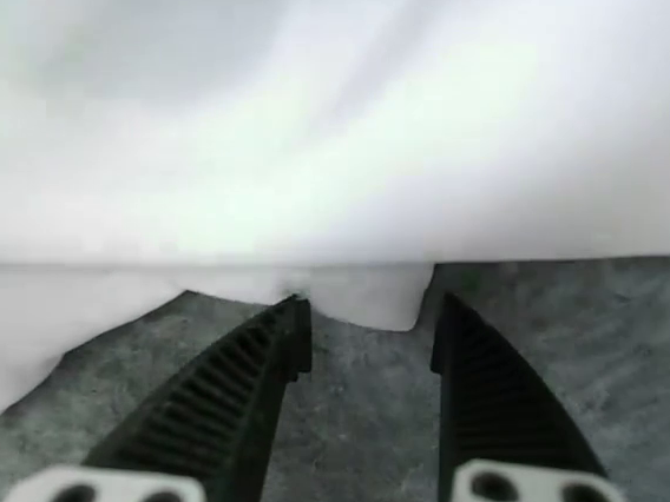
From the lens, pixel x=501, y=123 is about 11.0 centimetres away.
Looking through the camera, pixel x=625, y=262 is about 12.0 centimetres away.
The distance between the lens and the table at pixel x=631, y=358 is 13.1 centimetres.
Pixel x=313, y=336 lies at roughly 13.6 centimetres from the camera.
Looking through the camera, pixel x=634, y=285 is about 12.2 centimetres away.
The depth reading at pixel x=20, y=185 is 12.4 centimetres.
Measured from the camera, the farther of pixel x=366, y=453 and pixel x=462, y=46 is pixel x=366, y=453.
